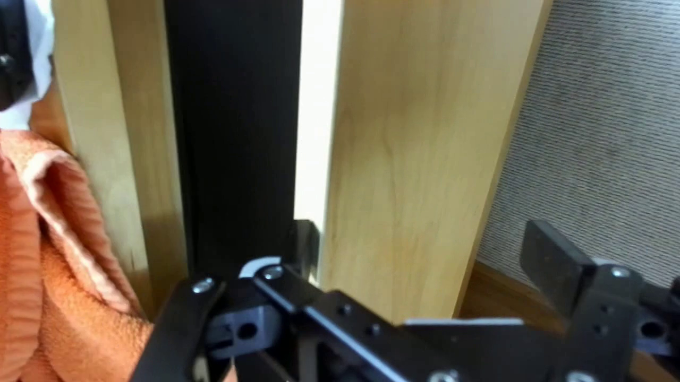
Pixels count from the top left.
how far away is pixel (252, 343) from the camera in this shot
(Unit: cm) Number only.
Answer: 11.5
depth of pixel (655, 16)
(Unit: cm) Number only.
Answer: 61.5
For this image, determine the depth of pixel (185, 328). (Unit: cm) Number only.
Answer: 9.1
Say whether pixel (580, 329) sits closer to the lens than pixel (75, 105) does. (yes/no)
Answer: Yes.
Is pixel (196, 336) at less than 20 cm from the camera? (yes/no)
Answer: Yes.
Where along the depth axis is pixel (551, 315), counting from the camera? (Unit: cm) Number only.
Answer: 86.3
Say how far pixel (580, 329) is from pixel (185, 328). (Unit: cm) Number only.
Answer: 8.8
